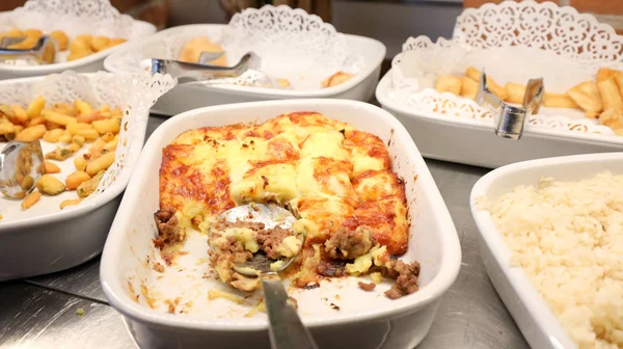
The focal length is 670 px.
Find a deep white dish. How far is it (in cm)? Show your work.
Position in the image: (272, 60)
Opposite edges: (104, 62), (384, 54)
Size in the image = √((384 - 104)² + (62 - 54)²) = 280 px
Actual size ≈ 38.4 cm
Distance from the camera = focal length · actual size / size in the image = 670 · 38.4 / 280 = 91.9 cm
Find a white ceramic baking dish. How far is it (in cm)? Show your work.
Position in the image: (253, 92)
Opposite edges: (108, 70), (378, 76)
Size in the image = √((378 - 108)² + (76 - 70)²) = 270 px
Actual size ≈ 32.2 cm
Distance from the camera = focal length · actual size / size in the image = 670 · 32.2 / 270 = 79.9 cm
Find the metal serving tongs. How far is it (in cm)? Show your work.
Position in the image: (204, 69)
Opposite edges: (150, 70), (260, 65)
Size in the image = √((260 - 150)² + (70 - 65)²) = 110 px
Actual size ≈ 13.3 cm
Distance from the camera = focal length · actual size / size in the image = 670 · 13.3 / 110 = 81.0 cm
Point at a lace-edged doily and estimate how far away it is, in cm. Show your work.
Position in the image: (264, 38)
Opposite edges: (108, 59), (359, 55)
Size in the image = √((359 - 108)² + (59 - 55)²) = 251 px
Actual size ≈ 34.7 cm
Distance from the camera = focal length · actual size / size in the image = 670 · 34.7 / 251 = 92.6 cm
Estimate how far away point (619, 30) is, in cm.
82.0
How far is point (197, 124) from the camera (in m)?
0.692
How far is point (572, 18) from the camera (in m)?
0.817
